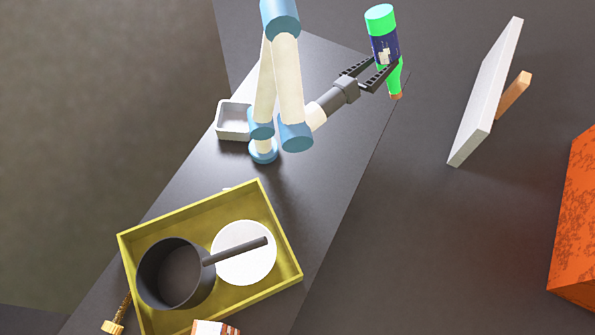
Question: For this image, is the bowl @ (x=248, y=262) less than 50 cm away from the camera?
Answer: No

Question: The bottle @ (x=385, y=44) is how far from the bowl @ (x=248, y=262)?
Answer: 65.5 cm

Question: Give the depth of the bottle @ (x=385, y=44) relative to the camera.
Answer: 80.4 cm

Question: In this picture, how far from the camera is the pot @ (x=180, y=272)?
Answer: 94.9 cm

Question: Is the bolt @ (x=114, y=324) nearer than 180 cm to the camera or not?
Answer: Yes

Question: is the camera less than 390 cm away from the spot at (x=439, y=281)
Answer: Yes

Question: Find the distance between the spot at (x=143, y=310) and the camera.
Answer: 89.3 cm

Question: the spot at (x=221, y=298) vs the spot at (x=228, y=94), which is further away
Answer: The spot at (x=228, y=94)

